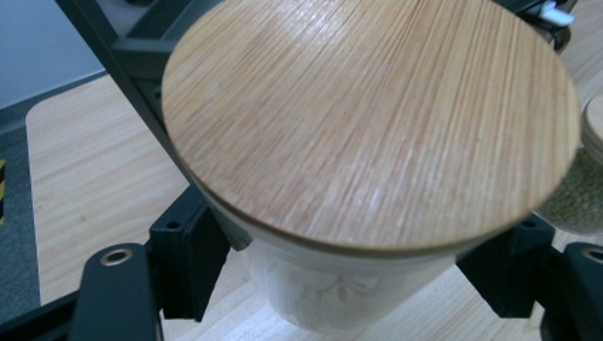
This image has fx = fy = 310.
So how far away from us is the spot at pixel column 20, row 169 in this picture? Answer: 116.7 cm or so.
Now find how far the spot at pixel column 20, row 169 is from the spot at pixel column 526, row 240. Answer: Looks like 157.0 cm.
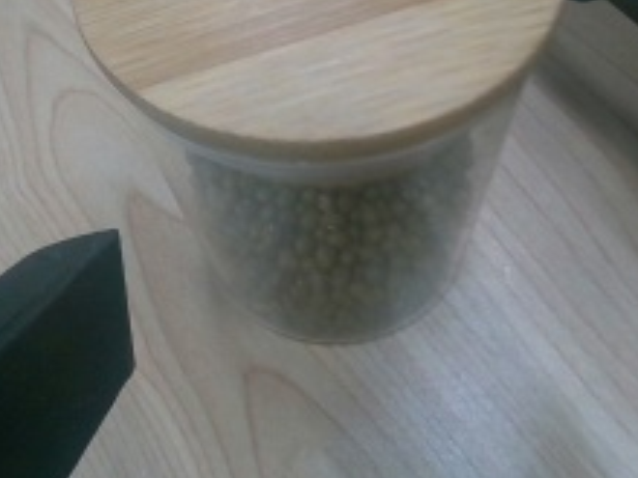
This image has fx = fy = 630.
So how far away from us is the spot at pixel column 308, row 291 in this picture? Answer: 10.8 cm or so.
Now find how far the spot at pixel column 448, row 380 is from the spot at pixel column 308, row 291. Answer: Looks like 3.7 cm.
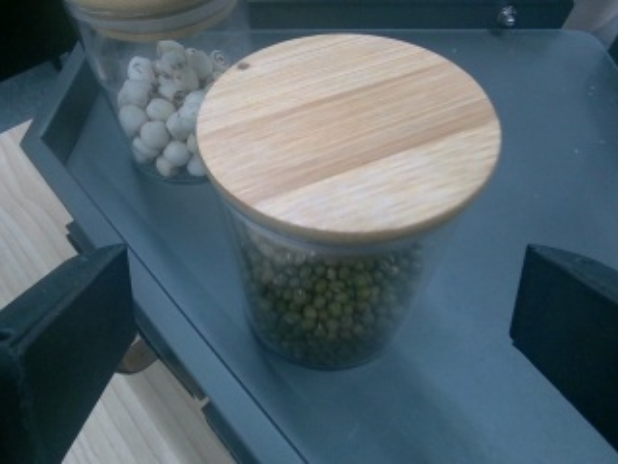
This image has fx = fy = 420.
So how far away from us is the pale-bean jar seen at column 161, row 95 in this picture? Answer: 16.0 cm or so.
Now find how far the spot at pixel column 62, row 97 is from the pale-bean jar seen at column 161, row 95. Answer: Looks like 7.4 cm.
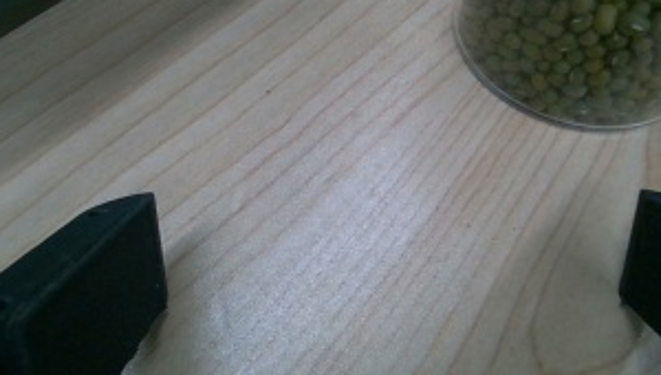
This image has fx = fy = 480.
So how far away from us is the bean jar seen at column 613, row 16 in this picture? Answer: 8.9 cm or so.
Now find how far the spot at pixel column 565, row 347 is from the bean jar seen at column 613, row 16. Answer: Looks like 6.5 cm.
